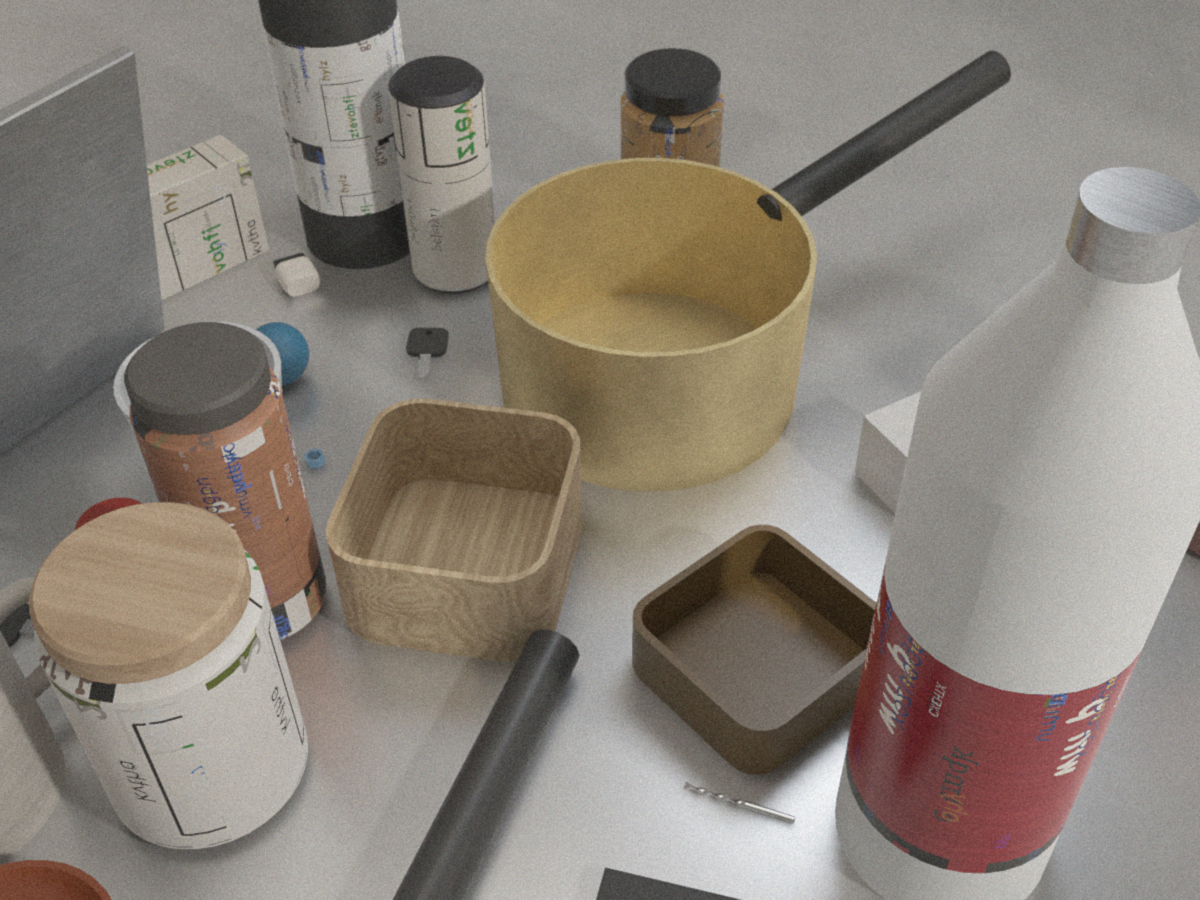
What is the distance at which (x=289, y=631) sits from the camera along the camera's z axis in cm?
63.3

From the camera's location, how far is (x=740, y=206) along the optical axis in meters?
0.75

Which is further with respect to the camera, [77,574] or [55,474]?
[55,474]

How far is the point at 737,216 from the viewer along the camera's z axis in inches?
29.91

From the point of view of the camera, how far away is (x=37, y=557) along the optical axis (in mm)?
679

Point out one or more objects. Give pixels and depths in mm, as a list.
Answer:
- plug [296,274]: 820 mm
- tray [754,646]: 631 mm

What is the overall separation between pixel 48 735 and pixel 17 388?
0.22 metres

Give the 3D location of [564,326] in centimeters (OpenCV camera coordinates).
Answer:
(-2.1, -7.3, 79.6)

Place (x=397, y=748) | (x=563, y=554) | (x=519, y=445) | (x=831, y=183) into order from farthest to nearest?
(x=831, y=183)
(x=519, y=445)
(x=563, y=554)
(x=397, y=748)

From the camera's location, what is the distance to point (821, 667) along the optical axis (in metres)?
0.62

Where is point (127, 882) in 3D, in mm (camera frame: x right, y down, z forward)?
(-193, 177, 553)

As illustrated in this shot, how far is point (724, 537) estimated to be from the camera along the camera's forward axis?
683mm

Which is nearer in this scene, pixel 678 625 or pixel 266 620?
pixel 266 620

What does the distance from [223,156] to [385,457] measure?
0.818 ft

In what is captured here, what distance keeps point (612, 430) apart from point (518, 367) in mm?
59

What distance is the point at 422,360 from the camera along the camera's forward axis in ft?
2.55

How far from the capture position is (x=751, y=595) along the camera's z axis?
0.65m

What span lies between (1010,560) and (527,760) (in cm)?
25.7
